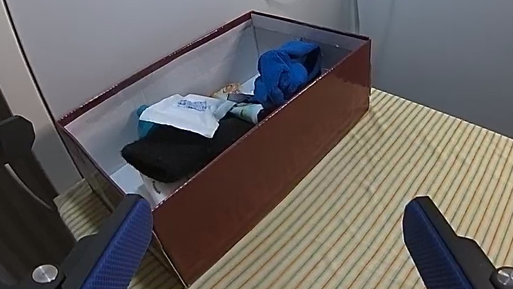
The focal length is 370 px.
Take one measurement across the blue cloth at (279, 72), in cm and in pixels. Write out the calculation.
True size ≈ 9.5 cm
Opposite edges: (254, 92), (316, 44)
Size in the image = √((316 − 254)² + (92 − 44)²) = 78 px
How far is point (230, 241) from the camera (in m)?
0.31
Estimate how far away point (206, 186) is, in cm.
26.5
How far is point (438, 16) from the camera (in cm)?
65.0
